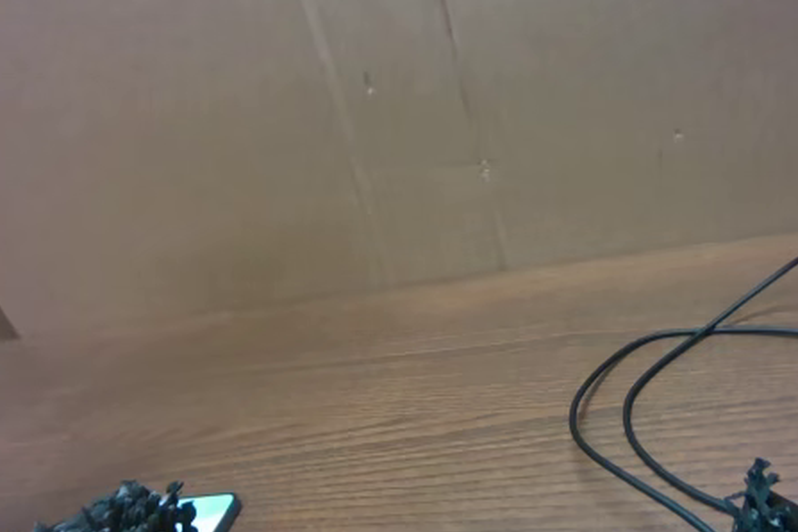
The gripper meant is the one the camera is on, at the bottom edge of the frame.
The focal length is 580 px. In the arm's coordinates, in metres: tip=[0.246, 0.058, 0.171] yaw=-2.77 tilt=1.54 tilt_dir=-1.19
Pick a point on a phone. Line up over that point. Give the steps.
Phone: pixel (218, 506)
Going straight down, the gripper lands: below the picture
Offset right in the picture: about -0.217 m
Offset up in the picture: about 0.224 m
Picture right, in the arm's axes = (cos(yaw), sin(yaw)) = (cos(-2.77), sin(-2.77)) = (-0.932, -0.363)
Picture up, in the arm's axes = (-sin(yaw), cos(yaw)) = (0.363, -0.932)
Move = offset right * picture right + offset up * picture up = -0.217 * (-0.932, -0.363) + 0.224 * (0.363, -0.932) = (0.284, -0.130) m
New position = tip + move = (0.246, 0.058) + (0.284, -0.130) = (0.530, -0.072) m
Length of the move = sqrt(0.284^2 + (-0.130)^2) = 0.312 m
Lined up before the move (within 0.02 m)? 0.312 >= 0.02, so no
